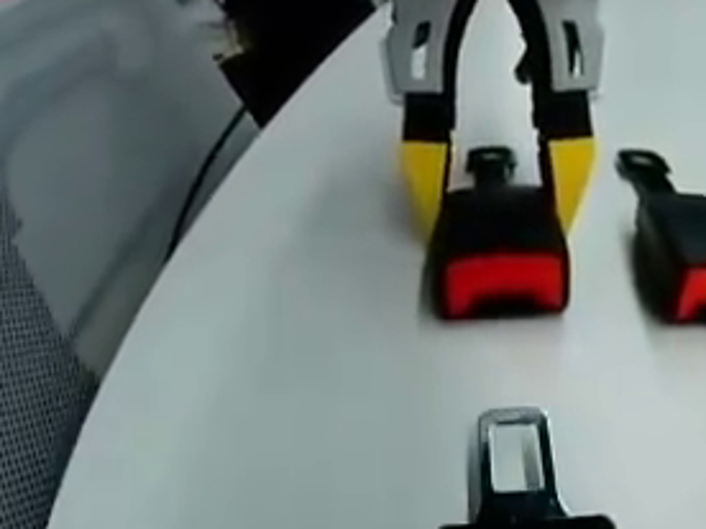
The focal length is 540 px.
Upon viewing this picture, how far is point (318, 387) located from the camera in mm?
199

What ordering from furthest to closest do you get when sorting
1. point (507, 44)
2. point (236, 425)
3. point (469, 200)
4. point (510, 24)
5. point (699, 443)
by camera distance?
point (510, 24)
point (507, 44)
point (469, 200)
point (236, 425)
point (699, 443)

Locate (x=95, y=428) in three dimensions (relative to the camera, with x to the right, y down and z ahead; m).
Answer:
(-0.116, 0.062, 0.211)

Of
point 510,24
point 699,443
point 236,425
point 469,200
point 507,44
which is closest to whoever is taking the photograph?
point 699,443

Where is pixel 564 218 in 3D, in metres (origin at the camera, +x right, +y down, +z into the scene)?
(0.093, -0.023, 0.231)

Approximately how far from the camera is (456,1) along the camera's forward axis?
225mm

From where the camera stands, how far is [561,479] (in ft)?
0.475

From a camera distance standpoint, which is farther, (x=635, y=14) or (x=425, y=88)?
(x=635, y=14)

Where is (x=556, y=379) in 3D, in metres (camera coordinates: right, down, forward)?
(0.071, 0.040, 0.177)

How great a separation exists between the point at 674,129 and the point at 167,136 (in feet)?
1.212

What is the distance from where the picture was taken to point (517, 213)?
0.213 metres

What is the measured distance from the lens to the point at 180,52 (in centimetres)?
40.1

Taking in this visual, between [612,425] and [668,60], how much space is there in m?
0.499

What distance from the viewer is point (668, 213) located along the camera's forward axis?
19.8 centimetres

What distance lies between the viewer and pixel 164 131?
390 mm

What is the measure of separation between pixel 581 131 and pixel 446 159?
0.062 m

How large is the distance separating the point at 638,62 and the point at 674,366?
0.437 meters

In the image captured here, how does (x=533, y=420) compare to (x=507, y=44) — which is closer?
(x=533, y=420)

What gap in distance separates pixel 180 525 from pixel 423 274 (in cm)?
14.5

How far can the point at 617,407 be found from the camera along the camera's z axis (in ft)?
0.526

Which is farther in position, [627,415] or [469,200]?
[469,200]

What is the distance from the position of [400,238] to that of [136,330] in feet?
0.458

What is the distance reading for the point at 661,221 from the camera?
196 mm
